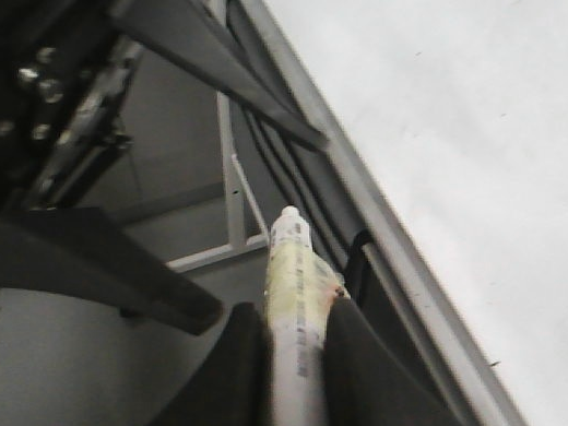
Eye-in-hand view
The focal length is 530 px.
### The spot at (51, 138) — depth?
about 18.0 cm

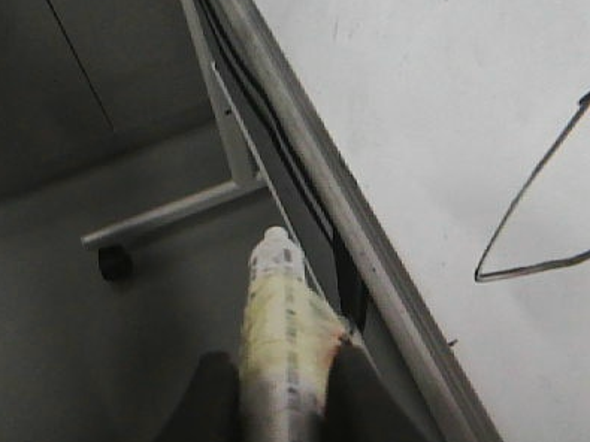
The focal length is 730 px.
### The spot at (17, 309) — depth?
about 130.6 cm

